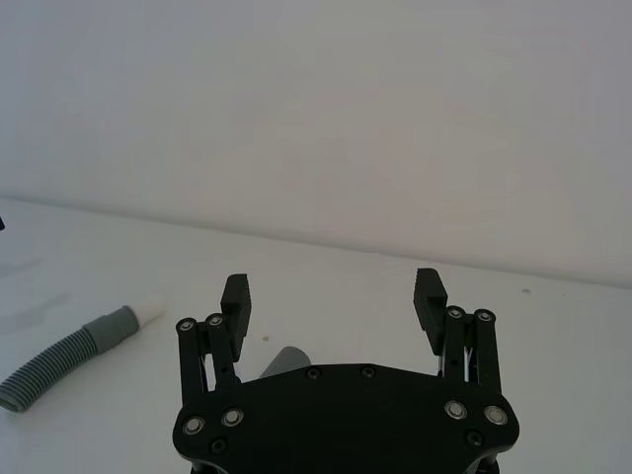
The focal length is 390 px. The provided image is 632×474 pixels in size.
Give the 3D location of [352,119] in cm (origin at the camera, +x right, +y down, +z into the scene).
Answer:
(3.6, -12.2, 40.5)

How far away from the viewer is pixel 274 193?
477 mm

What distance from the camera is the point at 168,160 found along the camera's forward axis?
48.7 centimetres

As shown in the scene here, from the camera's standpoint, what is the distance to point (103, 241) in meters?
0.462

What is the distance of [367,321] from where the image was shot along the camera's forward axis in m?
0.376

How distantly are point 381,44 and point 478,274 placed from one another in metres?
0.265

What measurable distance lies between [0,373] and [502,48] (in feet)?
1.618

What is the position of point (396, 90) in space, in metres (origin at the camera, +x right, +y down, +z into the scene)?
(0.077, -0.143, 0.379)

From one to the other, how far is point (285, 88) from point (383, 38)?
0.109 meters

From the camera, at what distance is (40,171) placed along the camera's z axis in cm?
53.6

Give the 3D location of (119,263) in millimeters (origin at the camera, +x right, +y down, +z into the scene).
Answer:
(-219, 29, 428)

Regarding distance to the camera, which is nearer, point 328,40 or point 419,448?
point 419,448

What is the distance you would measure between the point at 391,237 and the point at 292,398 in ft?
1.240

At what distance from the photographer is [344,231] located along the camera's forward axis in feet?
1.588

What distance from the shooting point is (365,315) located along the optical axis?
384 millimetres

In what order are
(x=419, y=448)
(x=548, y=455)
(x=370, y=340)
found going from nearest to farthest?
(x=419, y=448)
(x=548, y=455)
(x=370, y=340)

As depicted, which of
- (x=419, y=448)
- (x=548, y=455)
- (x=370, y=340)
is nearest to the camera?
(x=419, y=448)

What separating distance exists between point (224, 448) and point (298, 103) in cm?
36.7

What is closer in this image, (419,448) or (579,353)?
(419,448)

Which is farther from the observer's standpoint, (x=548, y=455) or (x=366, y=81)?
(x=366, y=81)

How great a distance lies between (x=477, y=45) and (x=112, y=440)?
0.425 metres

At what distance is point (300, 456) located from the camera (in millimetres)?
94

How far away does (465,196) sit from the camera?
422 mm
